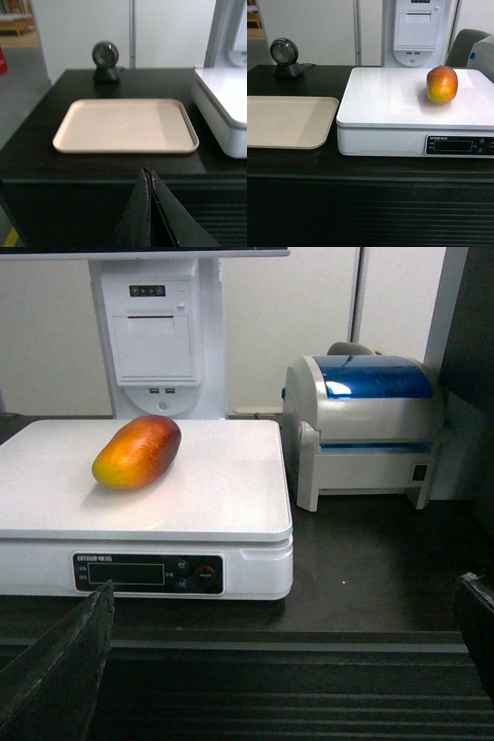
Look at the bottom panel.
Tool tip moves 5 in along its heading. Still short of the mango located at (x=137, y=450) afterwards? Return a boolean. -> true
In which lateral direction, left or right, does the mango located at (x=137, y=450) sit relative to the gripper? -> left
